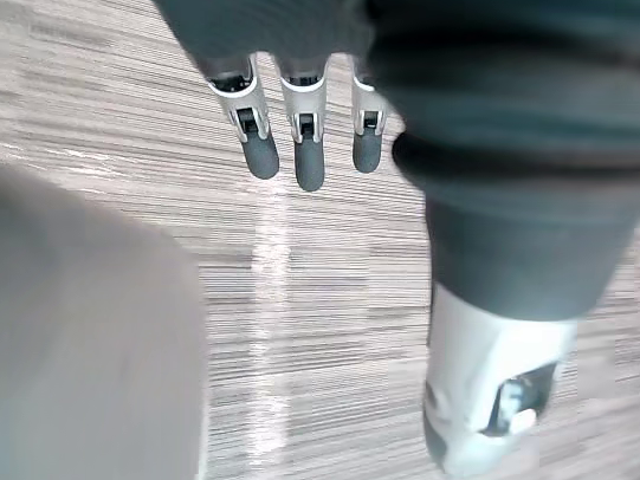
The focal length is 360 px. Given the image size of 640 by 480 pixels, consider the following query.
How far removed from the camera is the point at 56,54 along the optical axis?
0.439 m

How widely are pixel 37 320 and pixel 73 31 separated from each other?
19.74 inches

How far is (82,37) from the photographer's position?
1.484ft

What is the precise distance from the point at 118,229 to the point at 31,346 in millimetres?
47

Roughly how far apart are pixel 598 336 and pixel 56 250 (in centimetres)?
121.0

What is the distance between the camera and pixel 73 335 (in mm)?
110

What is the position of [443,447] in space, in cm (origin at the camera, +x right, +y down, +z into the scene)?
(3.1, 5.2, 8.9)

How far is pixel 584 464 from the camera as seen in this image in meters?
0.900

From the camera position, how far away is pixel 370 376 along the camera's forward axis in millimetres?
636

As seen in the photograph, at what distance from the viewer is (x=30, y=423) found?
10.0cm

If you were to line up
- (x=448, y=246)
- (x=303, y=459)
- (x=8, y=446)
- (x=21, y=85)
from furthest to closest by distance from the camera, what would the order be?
(x=303, y=459) → (x=21, y=85) → (x=8, y=446) → (x=448, y=246)

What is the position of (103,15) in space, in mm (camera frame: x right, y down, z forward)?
(-281, -291, 465)

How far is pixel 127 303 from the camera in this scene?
0.401 feet

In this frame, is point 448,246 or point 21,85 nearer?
point 448,246

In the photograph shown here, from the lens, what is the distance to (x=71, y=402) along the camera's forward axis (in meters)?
0.107

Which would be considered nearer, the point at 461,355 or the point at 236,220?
the point at 461,355

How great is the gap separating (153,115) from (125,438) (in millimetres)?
468

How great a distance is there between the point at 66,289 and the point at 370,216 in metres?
0.573

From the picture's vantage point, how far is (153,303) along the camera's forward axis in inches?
5.10

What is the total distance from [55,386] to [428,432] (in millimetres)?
106

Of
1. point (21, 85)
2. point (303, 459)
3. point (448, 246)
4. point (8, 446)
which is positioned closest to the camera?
point (448, 246)

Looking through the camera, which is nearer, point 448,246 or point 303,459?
point 448,246

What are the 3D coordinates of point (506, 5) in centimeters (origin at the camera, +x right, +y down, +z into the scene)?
(2.0, -2.5, 3.8)
